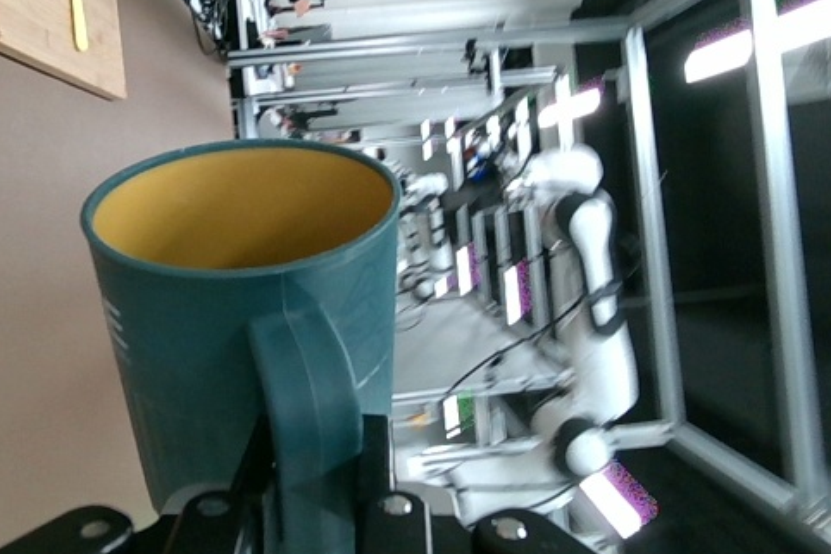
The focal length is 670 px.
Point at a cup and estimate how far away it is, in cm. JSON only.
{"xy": [245, 254], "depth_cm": 20.9}
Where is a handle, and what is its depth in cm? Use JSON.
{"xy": [302, 365], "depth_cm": 13.2}
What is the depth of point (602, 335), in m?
1.141
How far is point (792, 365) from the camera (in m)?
1.397
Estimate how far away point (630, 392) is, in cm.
116.6
